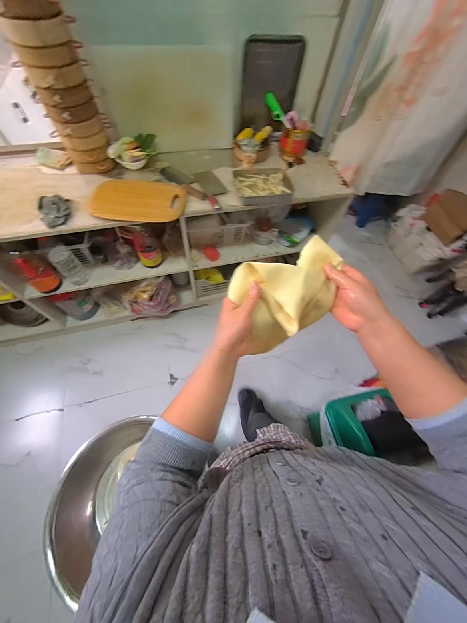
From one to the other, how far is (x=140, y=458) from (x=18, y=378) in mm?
1321

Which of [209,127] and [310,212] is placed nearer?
[209,127]

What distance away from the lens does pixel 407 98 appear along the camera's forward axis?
118.5 centimetres

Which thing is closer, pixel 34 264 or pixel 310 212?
pixel 34 264

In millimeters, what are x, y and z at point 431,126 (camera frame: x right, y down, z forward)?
(1151, -1079, 1309)

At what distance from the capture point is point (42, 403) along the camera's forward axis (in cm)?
113.7

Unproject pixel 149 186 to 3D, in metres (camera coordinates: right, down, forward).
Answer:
(-0.326, -0.488, 0.876)

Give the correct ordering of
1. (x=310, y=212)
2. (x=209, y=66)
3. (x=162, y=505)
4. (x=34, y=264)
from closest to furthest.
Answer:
(x=162, y=505)
(x=209, y=66)
(x=34, y=264)
(x=310, y=212)

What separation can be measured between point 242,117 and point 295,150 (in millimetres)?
295

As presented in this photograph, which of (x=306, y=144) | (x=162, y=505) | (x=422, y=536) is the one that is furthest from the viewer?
(x=306, y=144)

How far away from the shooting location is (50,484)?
1022 millimetres

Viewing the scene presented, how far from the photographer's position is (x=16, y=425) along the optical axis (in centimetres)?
106.9

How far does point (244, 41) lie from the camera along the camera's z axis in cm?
87.3

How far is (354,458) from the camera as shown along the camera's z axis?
0.341 metres

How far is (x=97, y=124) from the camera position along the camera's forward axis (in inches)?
34.58

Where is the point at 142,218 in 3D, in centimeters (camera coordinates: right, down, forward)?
(-34.5, -35.3, 85.8)

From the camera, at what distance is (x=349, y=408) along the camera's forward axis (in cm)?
87.7

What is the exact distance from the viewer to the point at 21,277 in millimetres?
935

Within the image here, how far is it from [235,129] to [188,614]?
1397mm

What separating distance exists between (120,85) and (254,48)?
0.573 meters

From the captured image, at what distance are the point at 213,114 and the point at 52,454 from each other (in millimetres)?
1689

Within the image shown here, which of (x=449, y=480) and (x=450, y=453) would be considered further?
(x=450, y=453)

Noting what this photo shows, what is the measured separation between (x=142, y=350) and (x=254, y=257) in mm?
826
